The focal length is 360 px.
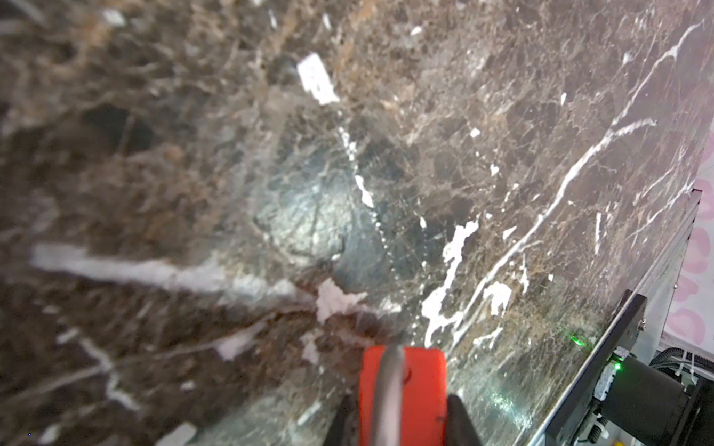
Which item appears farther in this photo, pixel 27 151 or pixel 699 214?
pixel 699 214

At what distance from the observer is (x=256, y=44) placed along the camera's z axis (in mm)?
73

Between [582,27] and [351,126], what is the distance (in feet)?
0.400

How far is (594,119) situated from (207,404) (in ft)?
0.662

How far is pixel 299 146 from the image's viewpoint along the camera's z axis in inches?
3.34

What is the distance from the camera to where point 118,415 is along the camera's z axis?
3.22 inches

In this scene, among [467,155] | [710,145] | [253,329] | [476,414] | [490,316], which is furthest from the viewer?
[710,145]

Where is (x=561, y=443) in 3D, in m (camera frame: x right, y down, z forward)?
(0.183, 0.183, 0.305)

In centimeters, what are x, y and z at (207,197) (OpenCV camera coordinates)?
(-3.0, -0.5, 7.7)

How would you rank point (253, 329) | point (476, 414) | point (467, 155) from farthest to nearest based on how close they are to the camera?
point (476, 414) > point (467, 155) > point (253, 329)

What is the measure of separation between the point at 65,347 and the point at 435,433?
74mm

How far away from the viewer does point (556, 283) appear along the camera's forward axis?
0.210 meters

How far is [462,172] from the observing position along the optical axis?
0.402 feet

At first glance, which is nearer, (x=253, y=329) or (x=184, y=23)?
(x=184, y=23)

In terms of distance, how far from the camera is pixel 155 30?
0.064m

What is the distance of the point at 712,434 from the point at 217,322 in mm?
367

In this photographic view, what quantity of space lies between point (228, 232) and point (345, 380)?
6.5cm

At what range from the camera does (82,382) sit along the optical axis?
7.6cm

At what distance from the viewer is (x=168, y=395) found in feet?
0.284

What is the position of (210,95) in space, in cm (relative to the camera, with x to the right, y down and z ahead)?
(-2.7, -2.3, 7.2)

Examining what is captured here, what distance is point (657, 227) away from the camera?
340 millimetres

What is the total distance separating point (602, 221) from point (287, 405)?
22.9 centimetres

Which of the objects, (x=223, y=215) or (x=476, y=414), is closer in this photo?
(x=223, y=215)
